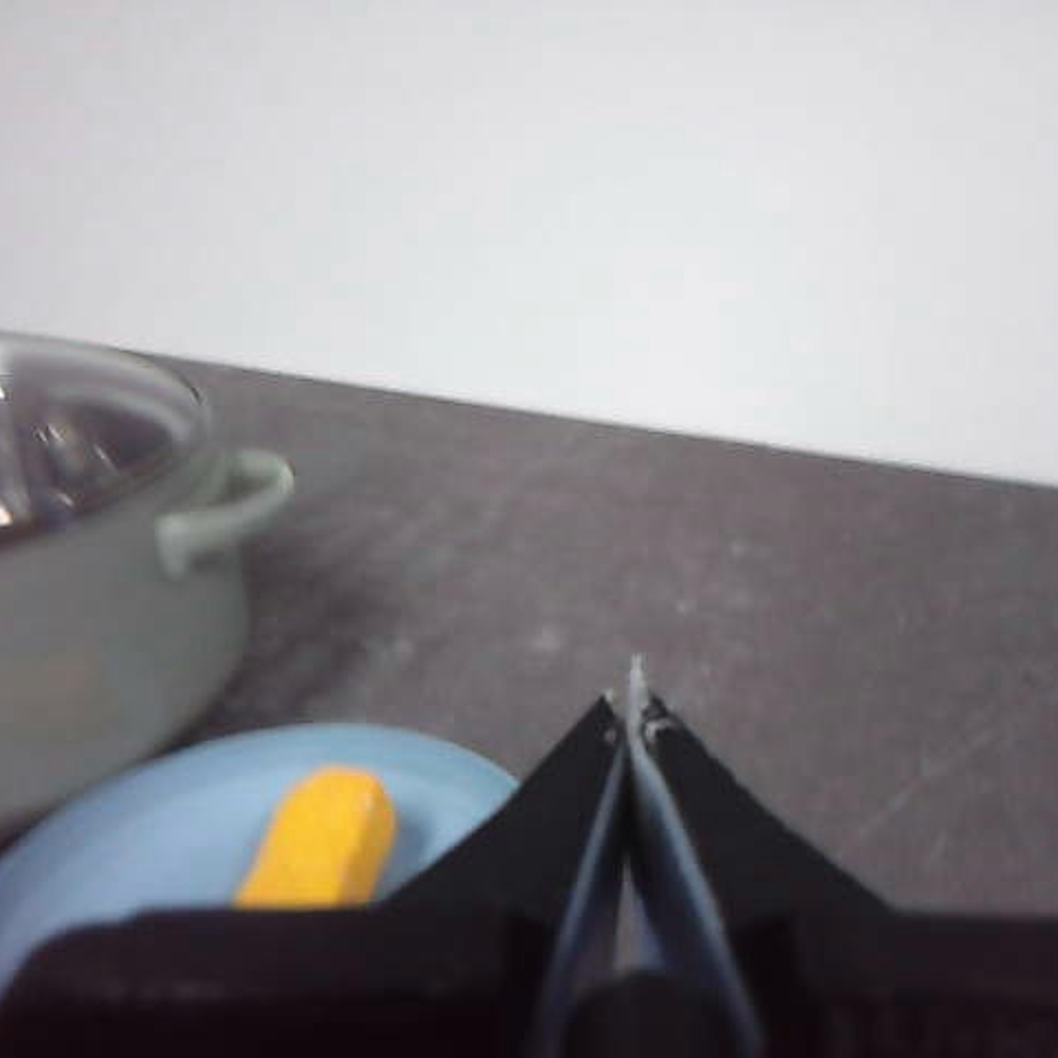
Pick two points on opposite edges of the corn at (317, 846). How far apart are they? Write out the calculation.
Physical size ≈ 4.2 cm
Endpoints: (270, 823), (378, 877)
Size in pixels = √((378 - 270)² + (877 - 823)²) = 121 px
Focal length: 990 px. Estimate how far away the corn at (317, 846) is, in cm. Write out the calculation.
Depth = focal length · physical size / size in pixels = 990 · 4.2 / 121 = 34.4 cm
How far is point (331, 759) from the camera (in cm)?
41.3
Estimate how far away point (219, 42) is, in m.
0.783
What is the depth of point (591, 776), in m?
0.103
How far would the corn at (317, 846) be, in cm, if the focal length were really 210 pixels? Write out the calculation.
Depth = focal length · physical size / size in pixels = 210 · 4.2 / 121 = 7.3 cm
